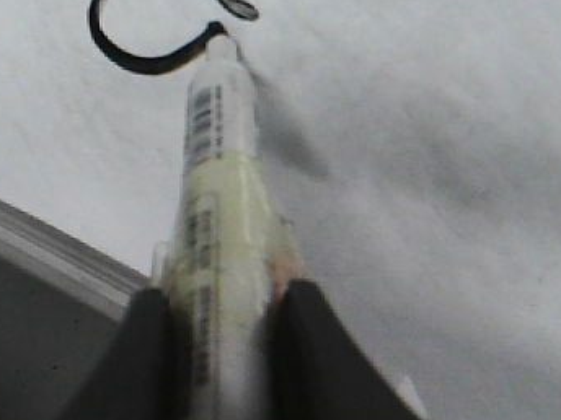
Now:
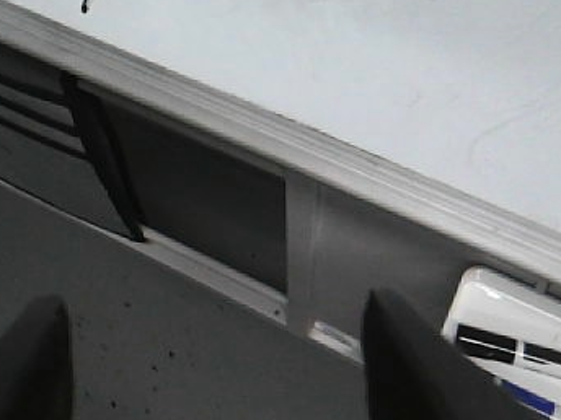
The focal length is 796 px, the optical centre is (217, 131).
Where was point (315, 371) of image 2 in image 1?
out of view
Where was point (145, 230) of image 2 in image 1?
hidden
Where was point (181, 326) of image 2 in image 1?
hidden
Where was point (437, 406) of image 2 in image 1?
on the gripper
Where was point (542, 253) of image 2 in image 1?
out of view
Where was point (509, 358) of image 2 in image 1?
out of view
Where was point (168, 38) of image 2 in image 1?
hidden
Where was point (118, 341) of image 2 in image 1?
hidden
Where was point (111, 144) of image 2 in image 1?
hidden
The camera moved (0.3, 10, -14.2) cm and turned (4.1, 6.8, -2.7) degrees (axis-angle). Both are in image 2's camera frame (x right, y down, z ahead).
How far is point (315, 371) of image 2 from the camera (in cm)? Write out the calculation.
Same point in image 1: out of view, so can't triangulate
Depth by eye ~ 111.3 cm
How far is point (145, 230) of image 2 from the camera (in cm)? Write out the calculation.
Same point in image 1: hidden, so can't triangulate
Depth by eye ~ 73.5 cm
